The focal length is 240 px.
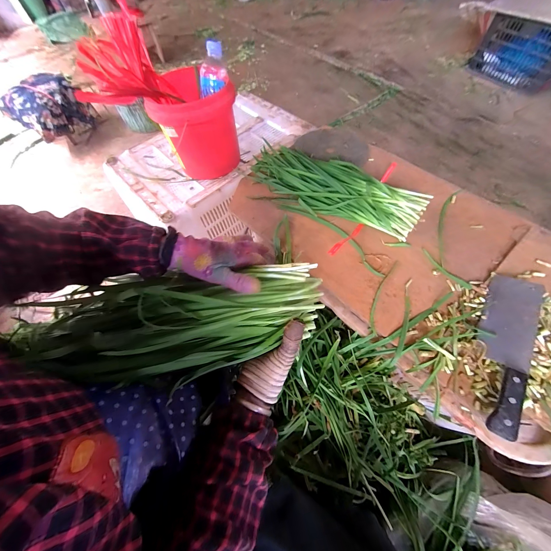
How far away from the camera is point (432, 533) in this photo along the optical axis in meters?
0.41

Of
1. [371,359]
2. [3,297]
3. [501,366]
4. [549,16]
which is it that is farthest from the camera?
[549,16]

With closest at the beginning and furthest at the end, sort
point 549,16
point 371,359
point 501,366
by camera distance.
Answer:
point 501,366
point 371,359
point 549,16

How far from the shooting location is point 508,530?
400mm

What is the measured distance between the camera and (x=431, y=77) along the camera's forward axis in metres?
1.64

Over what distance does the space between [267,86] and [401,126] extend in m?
0.95

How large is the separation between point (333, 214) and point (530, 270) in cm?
39.5

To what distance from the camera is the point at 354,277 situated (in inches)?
18.65

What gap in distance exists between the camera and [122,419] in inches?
10.60

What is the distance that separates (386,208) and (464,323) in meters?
0.26

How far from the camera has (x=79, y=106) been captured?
1.34m

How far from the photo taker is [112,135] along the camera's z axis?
147.1 centimetres

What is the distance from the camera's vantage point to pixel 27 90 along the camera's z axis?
3.933 feet

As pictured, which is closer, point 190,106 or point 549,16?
point 190,106

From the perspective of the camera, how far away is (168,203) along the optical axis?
2.069ft

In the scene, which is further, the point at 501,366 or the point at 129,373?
the point at 501,366

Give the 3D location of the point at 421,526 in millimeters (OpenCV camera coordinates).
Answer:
(253, 434, 412)

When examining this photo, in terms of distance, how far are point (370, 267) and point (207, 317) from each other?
337 mm

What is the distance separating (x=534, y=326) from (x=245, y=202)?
0.59m

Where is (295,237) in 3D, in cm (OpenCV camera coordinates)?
(4.5, -8.5, 52.5)

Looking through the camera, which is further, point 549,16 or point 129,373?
point 549,16

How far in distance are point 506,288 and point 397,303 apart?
0.19 metres

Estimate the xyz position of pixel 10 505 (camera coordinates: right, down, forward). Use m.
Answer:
(-0.122, 0.106, 0.110)
